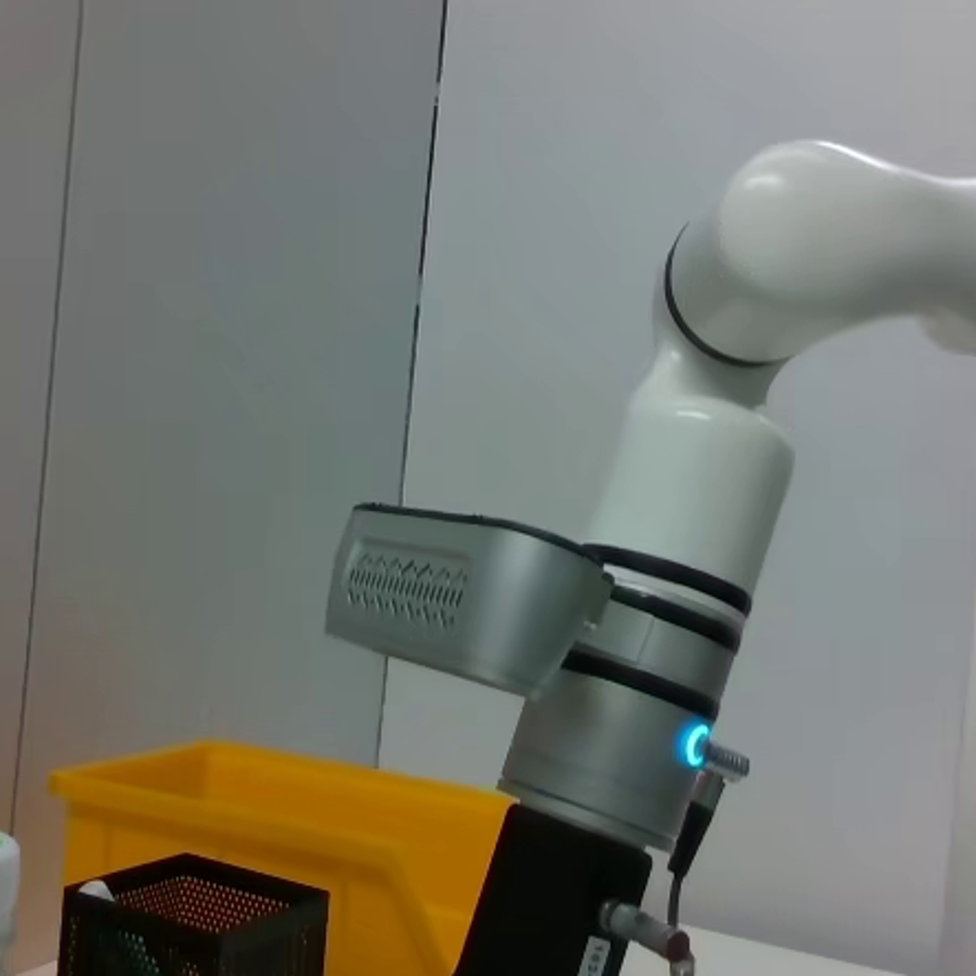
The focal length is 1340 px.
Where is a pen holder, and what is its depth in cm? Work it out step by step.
Position in the image: (197, 963)
Edges: (60, 956), (322, 956)
Apparent size = 322 - 60 = 262 px
Physical size ≈ 9.6 cm
Distance = focal length · physical size / apparent size = 1340 · 9.6 / 262 = 49.1 cm
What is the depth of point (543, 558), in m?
0.392
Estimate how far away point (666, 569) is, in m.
0.442
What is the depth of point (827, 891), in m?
0.889
